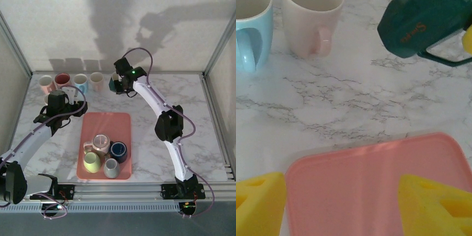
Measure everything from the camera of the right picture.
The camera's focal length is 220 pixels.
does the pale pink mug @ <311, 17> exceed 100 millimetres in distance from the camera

Yes.

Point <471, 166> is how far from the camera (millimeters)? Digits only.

350

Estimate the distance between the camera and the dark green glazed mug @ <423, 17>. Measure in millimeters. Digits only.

225

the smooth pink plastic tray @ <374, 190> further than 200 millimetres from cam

Yes.

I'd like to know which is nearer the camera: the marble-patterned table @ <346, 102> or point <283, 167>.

point <283, 167>

